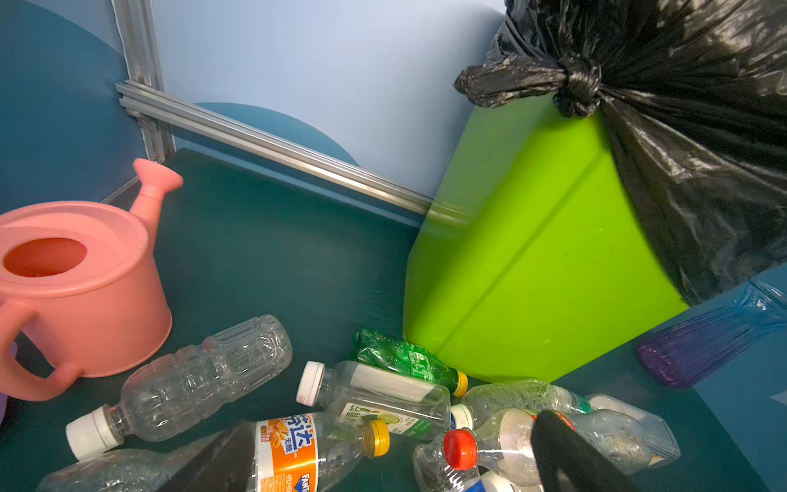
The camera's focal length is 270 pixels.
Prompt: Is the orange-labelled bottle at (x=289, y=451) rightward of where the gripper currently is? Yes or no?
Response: No

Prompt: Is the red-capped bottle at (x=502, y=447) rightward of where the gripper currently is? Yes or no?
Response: Yes

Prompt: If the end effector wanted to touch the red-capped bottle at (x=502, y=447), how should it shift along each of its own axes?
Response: Right 107 millimetres, then down 161 millimetres, then forward 93 millimetres

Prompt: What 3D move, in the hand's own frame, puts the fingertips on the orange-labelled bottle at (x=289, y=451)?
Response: Left 76 millimetres, then down 131 millimetres, then forward 73 millimetres

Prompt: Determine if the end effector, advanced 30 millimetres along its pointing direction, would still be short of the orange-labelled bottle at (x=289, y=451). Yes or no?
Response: Yes

